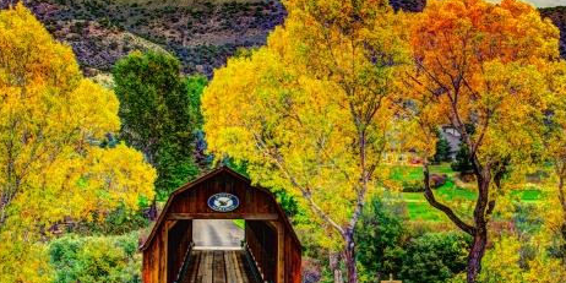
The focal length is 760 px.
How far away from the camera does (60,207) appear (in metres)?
32.5

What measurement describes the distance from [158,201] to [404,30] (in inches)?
1614

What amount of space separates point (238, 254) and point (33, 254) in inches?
953

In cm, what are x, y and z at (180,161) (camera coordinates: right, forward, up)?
(-800, 6086, -156)

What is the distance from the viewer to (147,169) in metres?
39.7

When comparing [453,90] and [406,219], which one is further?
[406,219]

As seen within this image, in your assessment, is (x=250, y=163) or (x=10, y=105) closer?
(x=10, y=105)

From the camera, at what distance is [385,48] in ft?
91.0

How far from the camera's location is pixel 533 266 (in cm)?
2798

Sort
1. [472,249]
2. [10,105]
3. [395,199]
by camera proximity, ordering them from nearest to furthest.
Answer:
[10,105] < [472,249] < [395,199]

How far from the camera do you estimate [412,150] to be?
110 ft

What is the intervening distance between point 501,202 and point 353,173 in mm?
6588

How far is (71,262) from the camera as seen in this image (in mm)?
45223

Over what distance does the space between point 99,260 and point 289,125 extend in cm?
1991

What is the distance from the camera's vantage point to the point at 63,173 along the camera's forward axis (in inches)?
1205

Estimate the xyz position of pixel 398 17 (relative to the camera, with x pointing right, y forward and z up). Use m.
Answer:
(4.47, 29.38, 4.77)

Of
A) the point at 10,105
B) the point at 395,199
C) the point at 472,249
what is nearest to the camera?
the point at 10,105

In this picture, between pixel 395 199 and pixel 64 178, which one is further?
pixel 395 199

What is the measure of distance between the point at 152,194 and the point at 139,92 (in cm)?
2196

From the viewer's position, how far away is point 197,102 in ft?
264

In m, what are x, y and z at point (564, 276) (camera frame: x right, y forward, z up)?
(9.07, 23.86, -4.34)

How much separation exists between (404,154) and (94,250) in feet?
67.9

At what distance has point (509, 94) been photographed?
28299 millimetres
